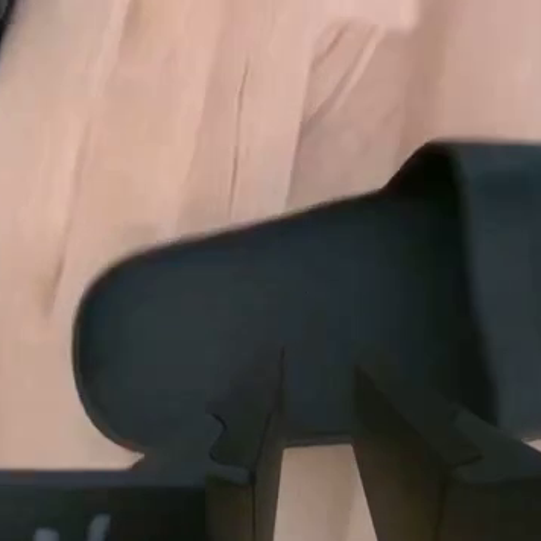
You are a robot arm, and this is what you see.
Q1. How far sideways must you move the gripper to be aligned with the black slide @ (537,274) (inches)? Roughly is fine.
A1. right: 3 inches

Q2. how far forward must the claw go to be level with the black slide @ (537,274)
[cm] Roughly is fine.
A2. about 5 centimeters

